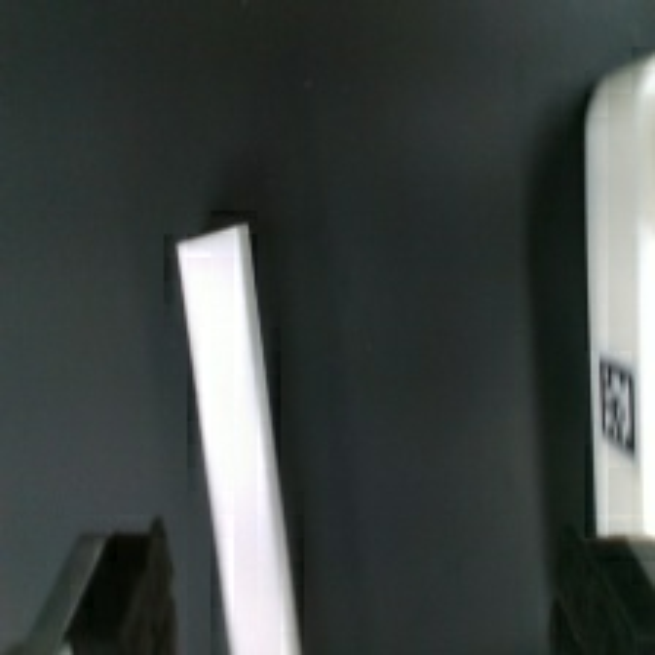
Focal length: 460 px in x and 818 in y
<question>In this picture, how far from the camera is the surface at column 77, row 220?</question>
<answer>Approximately 18 cm.</answer>
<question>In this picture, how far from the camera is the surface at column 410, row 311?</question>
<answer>Approximately 19 cm.</answer>
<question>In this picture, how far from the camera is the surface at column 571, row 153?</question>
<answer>Approximately 19 cm.</answer>
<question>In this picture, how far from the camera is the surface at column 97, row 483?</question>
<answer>Approximately 19 cm.</answer>
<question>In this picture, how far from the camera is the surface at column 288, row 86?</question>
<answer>Approximately 18 cm.</answer>
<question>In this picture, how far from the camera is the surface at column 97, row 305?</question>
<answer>Approximately 19 cm.</answer>
